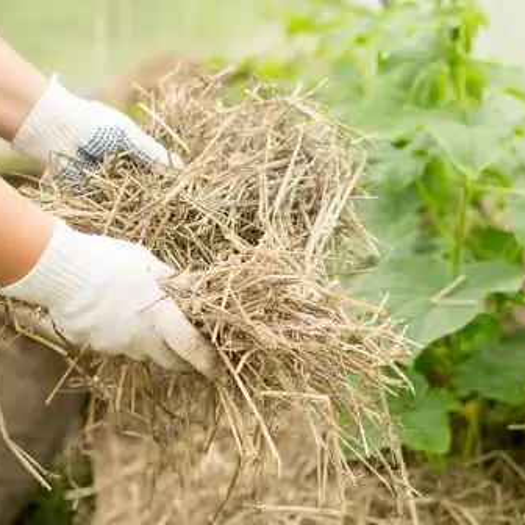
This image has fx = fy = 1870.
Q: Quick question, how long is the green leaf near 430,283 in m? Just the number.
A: 0.2
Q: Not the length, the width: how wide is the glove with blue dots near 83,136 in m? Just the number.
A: 0.1
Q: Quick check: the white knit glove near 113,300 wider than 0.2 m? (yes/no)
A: no
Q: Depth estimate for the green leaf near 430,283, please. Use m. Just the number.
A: 2.1
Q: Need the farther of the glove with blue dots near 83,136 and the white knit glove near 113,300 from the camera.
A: glove with blue dots
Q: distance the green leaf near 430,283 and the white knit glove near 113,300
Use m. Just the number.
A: 0.5
